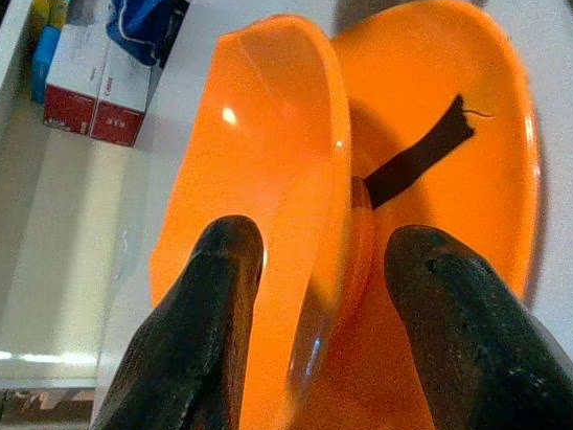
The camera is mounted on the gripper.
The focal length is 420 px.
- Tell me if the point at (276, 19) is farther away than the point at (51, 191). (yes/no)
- No.
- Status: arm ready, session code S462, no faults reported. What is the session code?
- S462
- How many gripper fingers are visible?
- Two
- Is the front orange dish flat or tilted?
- It is tilted up at an angle.
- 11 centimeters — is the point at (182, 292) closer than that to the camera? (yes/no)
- Yes.
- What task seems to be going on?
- The gripper seems to be picking up or placing an orange dish.
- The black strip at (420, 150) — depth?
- 15.6 centimeters.
